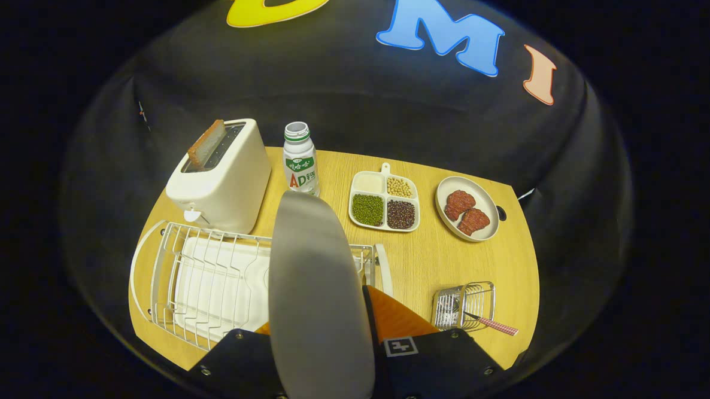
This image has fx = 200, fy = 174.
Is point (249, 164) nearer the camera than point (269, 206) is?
yes
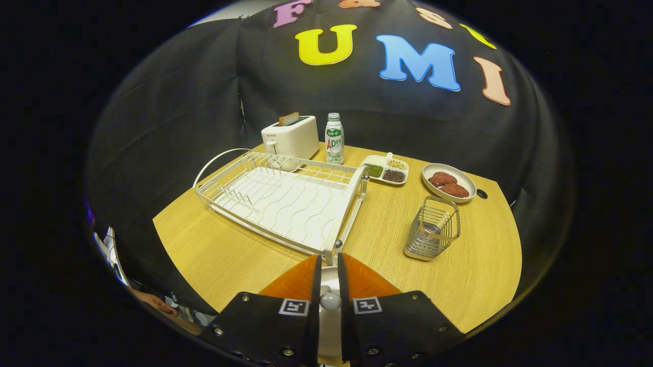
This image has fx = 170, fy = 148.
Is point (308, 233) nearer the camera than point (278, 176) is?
yes
